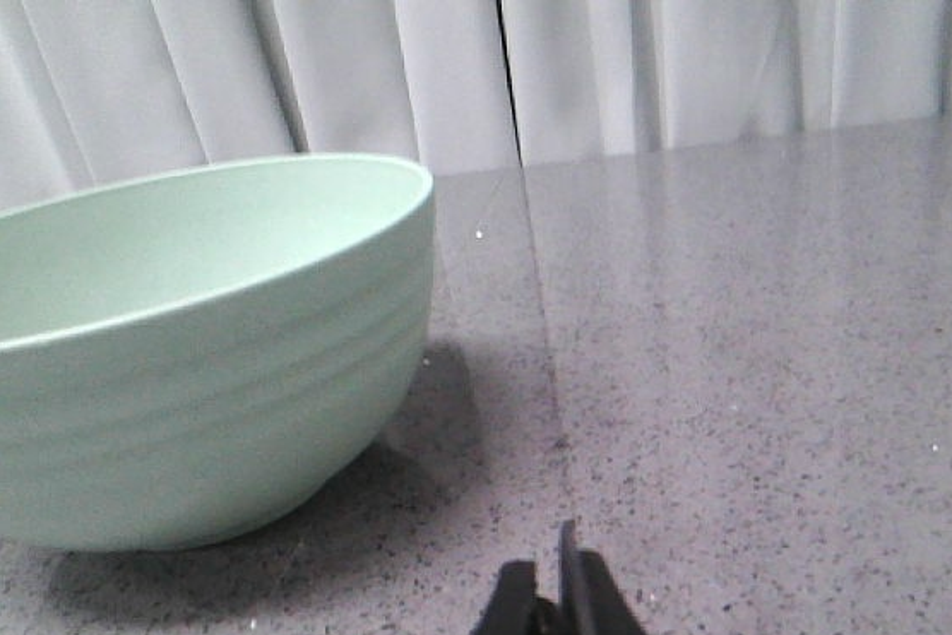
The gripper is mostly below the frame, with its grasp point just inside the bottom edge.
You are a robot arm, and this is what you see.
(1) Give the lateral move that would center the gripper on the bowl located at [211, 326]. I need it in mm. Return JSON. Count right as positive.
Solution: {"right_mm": -83}
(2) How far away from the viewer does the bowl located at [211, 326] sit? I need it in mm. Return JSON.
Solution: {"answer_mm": 204}
